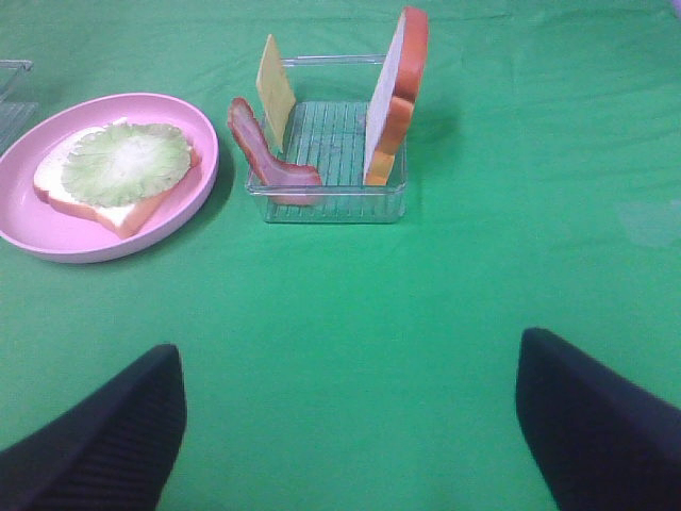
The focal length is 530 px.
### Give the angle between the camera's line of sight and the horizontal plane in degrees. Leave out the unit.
53

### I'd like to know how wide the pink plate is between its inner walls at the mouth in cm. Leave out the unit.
20.1

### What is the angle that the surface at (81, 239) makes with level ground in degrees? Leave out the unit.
3

